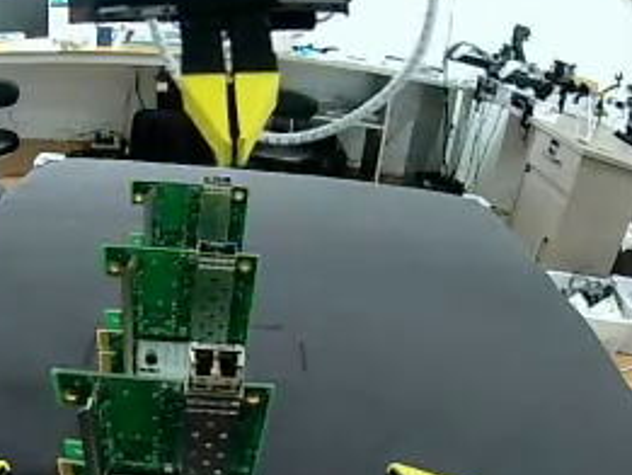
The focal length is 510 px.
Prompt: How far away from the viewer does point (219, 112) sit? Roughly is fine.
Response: About 22cm.

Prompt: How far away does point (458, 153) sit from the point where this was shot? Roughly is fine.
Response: Roughly 272cm.

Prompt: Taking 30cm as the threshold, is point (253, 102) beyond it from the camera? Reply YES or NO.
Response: NO

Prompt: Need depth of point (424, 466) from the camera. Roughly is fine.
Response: Maybe 31cm.

